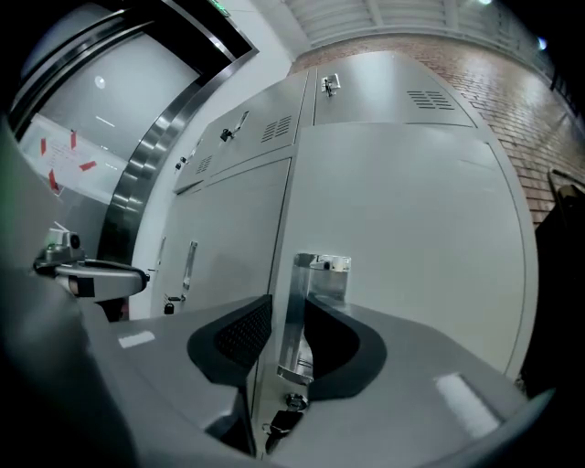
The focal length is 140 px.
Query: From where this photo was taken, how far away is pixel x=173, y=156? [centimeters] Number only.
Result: 46.9
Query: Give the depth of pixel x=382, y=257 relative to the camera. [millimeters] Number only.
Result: 111
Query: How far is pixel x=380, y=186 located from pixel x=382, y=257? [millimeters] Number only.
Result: 74
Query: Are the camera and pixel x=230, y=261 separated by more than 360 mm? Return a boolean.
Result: false
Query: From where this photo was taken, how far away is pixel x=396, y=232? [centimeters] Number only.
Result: 11.0
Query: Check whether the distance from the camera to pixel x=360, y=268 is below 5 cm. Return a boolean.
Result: false
